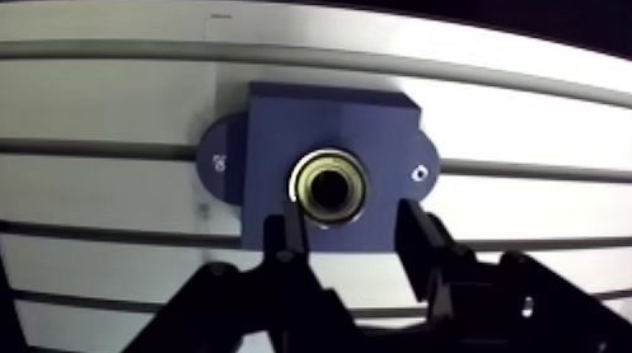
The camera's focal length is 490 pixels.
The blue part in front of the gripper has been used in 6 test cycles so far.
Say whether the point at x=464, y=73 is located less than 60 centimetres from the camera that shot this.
yes
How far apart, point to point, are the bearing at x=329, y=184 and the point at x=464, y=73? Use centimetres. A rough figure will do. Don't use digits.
nine centimetres
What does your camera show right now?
My black gripper is reaching toward a blue part with a shiny, gold-toned ring set in it, resting on a light surface with long dark grooves.
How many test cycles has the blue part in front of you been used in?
6 test cycles
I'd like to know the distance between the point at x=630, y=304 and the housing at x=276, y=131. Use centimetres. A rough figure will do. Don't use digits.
thirty-three centimetres
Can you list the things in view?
I see a blue block with rounded side tabs, a brass-coloured ring in its middle, a pale slotted surface, and my black gripper fingers.
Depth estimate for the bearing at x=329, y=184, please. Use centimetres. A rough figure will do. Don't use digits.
twenty-one centimetres
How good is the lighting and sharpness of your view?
The surface is brightly lit, while the gripper is mostly in dark silhouette and the picture is a little soft.
